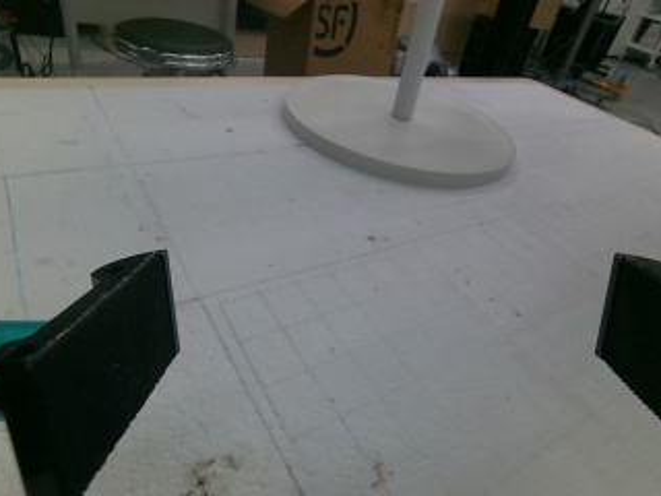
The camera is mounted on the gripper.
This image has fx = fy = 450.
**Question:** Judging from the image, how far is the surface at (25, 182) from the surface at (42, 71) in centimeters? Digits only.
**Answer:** 184.5

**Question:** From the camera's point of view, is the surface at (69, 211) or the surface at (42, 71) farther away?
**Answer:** surface at (42, 71)

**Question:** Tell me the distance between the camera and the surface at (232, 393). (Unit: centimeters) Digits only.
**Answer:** 16.8

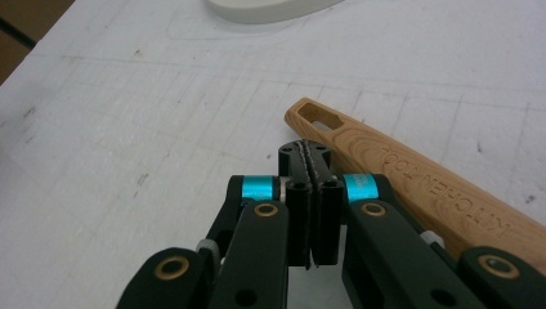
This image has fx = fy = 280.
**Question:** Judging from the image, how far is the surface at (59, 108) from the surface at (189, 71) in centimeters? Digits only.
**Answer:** 16.8

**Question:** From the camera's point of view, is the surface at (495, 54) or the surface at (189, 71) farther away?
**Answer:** surface at (189, 71)

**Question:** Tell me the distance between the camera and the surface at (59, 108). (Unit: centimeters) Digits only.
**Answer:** 27.3

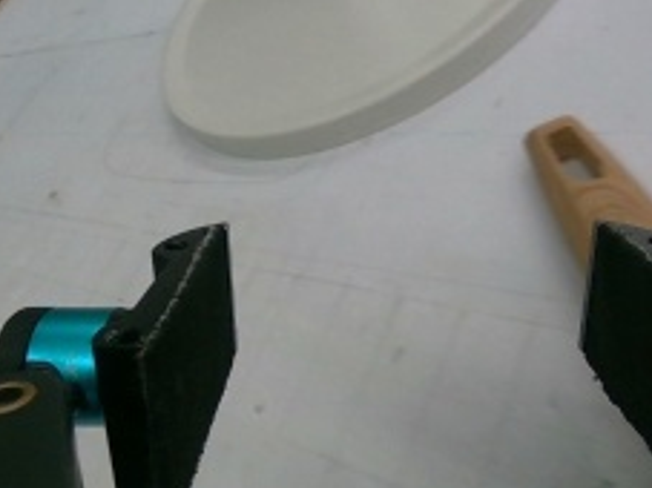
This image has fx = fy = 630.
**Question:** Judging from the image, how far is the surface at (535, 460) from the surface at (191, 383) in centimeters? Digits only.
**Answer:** 8.7

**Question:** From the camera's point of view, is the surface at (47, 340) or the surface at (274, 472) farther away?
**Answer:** surface at (274, 472)

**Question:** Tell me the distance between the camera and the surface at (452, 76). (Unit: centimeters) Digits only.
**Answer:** 20.6

